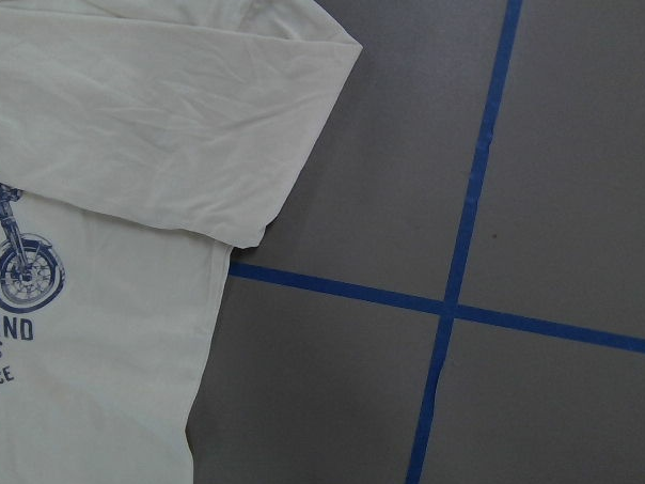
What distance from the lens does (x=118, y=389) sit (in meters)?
0.337

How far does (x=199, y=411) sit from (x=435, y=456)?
0.170 metres

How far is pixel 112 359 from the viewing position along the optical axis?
0.337 metres

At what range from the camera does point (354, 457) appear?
0.352m

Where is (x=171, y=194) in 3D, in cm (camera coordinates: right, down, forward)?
(-10.2, -3.2, 33.5)

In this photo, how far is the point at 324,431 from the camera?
1.152 feet

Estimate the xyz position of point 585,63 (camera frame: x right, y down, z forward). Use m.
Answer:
(0.184, -0.125, 0.341)

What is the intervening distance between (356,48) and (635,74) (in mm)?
198

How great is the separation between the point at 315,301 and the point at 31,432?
218 mm

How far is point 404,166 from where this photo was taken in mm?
344

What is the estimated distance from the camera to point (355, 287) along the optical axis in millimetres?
347

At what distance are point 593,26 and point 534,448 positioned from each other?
0.301m

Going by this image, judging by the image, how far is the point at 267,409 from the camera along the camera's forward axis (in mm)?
350

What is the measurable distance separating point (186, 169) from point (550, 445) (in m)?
0.321

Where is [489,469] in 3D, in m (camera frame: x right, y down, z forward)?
(0.119, 0.163, 0.353)

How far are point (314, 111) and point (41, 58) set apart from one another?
0.191 meters

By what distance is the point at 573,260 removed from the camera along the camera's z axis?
34.7cm

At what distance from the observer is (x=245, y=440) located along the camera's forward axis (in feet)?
1.150
